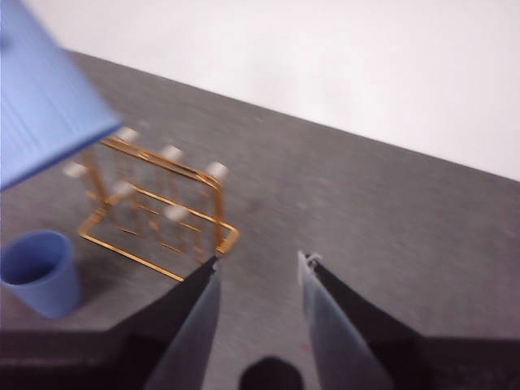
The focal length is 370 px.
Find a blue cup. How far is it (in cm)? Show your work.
Position in the image: (38, 272)
Endpoints: (29, 232), (47, 317)
Span in pixels = sqrt((47 - 29)^2 + (317 - 232)^2) = 87 px
Physical span ≈ 11.5 cm
Distance = focal length * physical span / span in pixels = 370 * 11.5 / 87 = 48.9 cm
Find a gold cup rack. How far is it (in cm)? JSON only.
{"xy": [96, 183], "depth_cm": 57.8}
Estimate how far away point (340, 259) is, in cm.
60.2
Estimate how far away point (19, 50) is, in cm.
21.0
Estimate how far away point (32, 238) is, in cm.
46.4
